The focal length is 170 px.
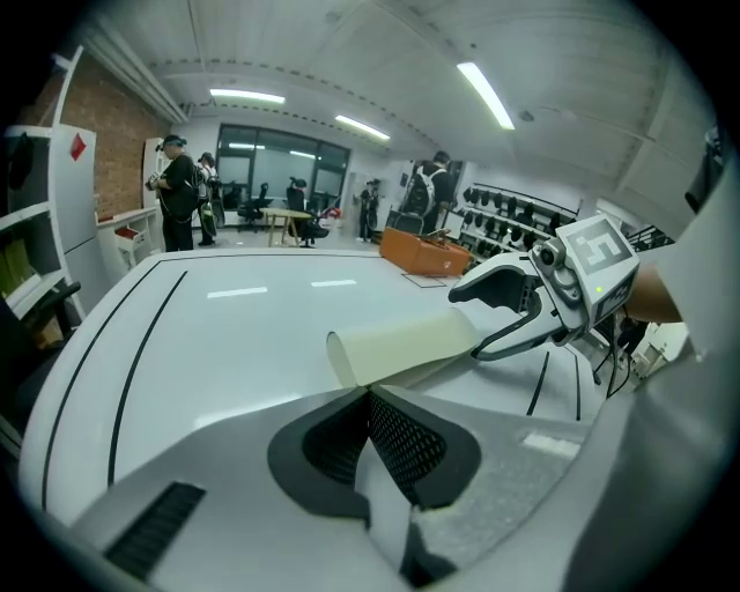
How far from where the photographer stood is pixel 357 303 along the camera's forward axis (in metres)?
0.237

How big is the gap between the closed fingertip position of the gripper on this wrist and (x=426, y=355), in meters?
0.048

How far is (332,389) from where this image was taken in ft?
0.397

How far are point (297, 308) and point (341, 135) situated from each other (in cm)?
526.5

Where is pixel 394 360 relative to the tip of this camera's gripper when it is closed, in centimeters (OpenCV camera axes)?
(1.1, -0.7, 1.3)

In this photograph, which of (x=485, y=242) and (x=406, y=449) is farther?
(x=485, y=242)

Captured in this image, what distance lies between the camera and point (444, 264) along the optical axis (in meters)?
0.442

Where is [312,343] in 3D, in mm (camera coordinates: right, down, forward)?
(-52, 43, 156)

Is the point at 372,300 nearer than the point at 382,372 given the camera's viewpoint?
No

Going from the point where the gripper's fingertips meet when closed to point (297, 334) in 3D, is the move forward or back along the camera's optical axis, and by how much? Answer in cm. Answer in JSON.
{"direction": "forward", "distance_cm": 5.1}

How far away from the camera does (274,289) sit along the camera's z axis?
0.720 ft

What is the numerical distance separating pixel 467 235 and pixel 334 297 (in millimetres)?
3502

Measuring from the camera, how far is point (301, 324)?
0.575 feet

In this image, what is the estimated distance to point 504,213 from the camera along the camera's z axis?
226.3 cm

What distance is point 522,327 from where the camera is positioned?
0.136 metres

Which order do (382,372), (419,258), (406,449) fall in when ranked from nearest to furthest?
(406,449)
(382,372)
(419,258)

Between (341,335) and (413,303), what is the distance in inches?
6.97

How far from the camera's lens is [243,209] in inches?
124.05

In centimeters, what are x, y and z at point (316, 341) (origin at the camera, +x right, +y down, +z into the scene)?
(-5.0, 4.2, 16.0)

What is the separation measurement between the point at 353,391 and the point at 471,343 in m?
0.140

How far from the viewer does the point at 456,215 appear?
2557 millimetres

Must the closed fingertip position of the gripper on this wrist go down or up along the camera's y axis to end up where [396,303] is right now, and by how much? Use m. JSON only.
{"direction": "up", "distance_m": 0.044}

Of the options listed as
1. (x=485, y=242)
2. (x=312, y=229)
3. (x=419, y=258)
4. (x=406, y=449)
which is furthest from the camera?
(x=485, y=242)

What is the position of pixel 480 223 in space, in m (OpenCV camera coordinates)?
(1.971, -1.306, 2.636)

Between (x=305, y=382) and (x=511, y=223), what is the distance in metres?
3.281

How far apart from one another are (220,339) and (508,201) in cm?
351.9
